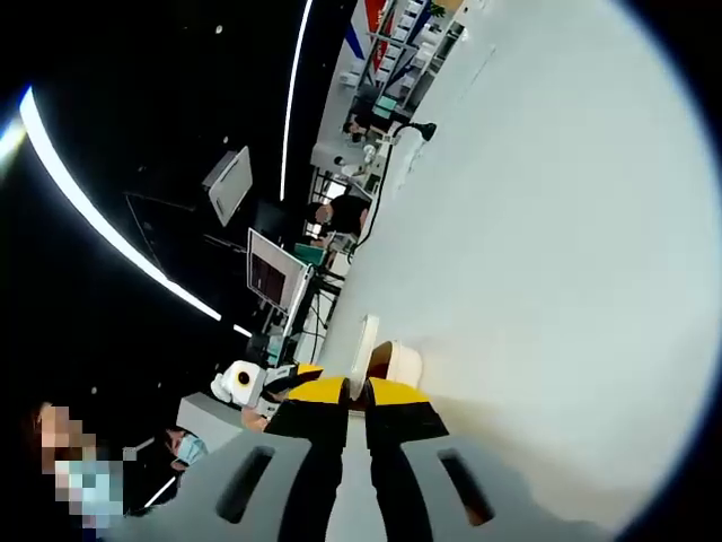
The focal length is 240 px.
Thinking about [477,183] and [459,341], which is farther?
[477,183]

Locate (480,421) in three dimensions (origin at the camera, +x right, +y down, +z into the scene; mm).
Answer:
(51, 63, 75)

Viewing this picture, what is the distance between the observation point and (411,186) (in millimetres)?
373

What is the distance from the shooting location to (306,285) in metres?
0.662

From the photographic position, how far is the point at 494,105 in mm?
153

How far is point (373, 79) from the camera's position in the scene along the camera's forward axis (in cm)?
361.4

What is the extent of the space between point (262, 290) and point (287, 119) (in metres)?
3.937

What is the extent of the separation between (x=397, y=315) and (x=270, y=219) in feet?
6.505

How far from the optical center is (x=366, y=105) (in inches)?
121.48

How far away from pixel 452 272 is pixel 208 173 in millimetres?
3391

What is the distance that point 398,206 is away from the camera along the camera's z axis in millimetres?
415

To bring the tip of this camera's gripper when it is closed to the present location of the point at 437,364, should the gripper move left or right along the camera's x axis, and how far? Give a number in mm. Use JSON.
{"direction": "right", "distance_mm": 35}

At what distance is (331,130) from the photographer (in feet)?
16.158

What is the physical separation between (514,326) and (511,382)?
2.3cm

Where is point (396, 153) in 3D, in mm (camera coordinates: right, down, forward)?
(150, -456, 842)

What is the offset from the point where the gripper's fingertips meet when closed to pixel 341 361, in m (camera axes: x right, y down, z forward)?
(-0.039, 0.095, 0.242)

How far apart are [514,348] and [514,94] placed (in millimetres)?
191

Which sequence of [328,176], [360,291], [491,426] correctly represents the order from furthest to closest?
[328,176] > [360,291] > [491,426]

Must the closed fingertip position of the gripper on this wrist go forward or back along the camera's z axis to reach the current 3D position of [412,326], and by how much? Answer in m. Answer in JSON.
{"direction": "forward", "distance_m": 0.053}

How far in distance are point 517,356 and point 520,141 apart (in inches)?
5.06

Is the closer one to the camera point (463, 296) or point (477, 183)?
point (463, 296)

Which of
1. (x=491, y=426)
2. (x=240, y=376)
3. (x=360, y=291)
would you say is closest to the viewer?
(x=491, y=426)

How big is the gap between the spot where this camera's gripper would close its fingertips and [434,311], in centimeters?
5.7

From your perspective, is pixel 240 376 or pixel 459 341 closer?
pixel 459 341

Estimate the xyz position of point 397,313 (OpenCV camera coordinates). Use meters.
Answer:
(0.038, 0.042, 0.224)

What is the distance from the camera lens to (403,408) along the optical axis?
0.076 meters

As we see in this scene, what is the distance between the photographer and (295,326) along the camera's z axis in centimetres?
60.9
